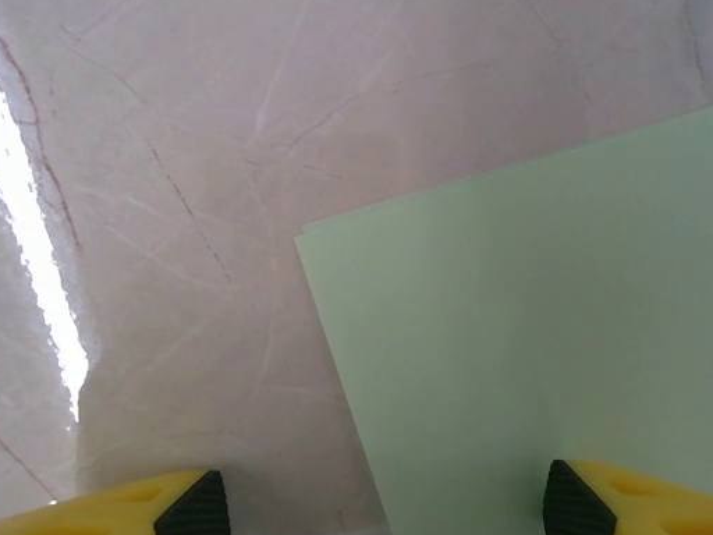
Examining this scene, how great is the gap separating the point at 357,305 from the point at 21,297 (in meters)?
0.05

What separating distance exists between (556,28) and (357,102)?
3.5 centimetres

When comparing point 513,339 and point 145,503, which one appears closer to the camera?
point 145,503

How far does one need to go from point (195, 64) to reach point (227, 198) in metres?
0.02

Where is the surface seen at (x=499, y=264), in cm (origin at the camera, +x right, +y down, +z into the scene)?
(2.4, -0.1, 9.3)

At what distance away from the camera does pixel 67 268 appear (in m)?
0.09

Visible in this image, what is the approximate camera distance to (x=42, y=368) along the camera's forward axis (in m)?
0.09

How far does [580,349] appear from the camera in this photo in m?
0.10

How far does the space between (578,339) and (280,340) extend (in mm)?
52

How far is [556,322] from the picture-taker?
95 mm

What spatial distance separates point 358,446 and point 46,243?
0.06 metres

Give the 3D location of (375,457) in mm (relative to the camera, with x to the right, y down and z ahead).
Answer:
(3, 33, 94)

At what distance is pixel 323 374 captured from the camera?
0.301 ft

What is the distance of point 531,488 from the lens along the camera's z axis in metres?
0.10

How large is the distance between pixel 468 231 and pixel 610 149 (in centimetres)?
2.8

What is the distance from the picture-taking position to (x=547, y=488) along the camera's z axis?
89 mm

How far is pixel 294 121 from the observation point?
8.6 cm

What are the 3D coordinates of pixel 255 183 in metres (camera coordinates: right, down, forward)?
(-0.016, -0.013, 0.087)

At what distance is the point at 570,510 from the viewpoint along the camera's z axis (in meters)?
0.08
